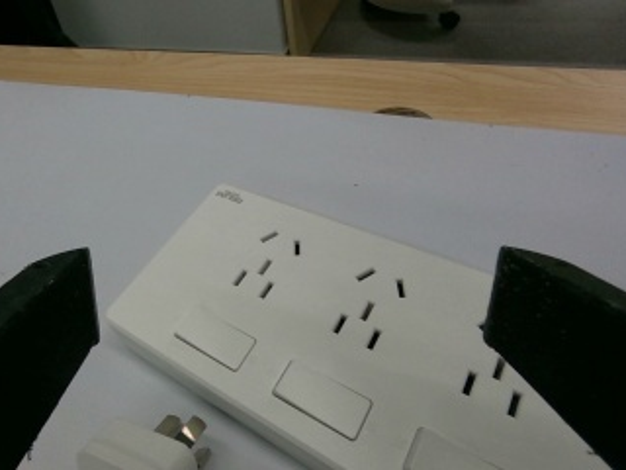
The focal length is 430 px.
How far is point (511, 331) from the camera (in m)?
0.087
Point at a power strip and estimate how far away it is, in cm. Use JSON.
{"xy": [312, 322], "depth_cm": 15.5}
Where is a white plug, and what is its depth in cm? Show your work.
Location: (126, 447)
Edge pixels: (89, 442), (194, 442)
Size in the image = 194 - 89 = 105 px
True size ≈ 3.3 cm
Distance = focal length × true size / size in the image = 430 × 3.3 / 105 = 13.5 cm
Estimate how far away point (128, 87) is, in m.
0.386
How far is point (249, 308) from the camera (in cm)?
16.3
